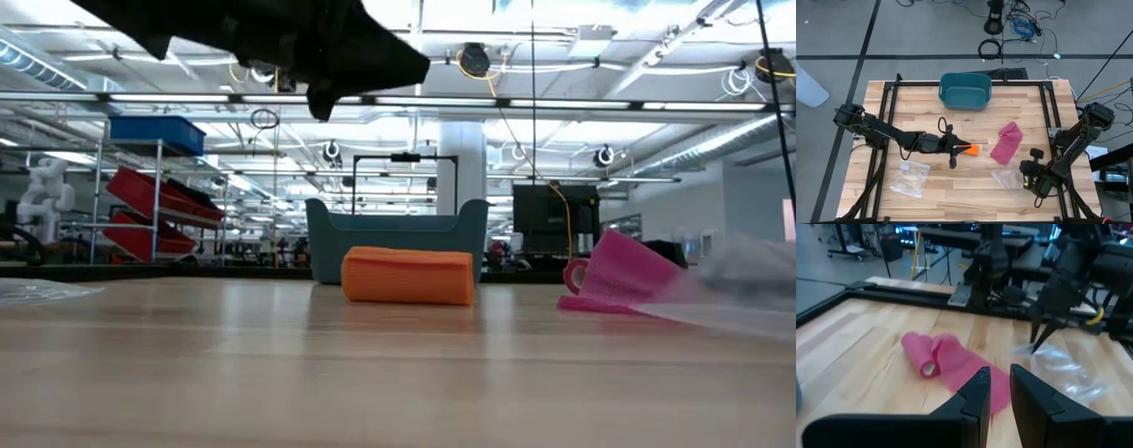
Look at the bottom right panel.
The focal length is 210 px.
Prompt: What distance is the pink bandage at (959, 363) from the camera at?
Response: ~370 mm

Prompt: Would you need to slide right to line up with the pink bandage at (959, 363)?
Response: No

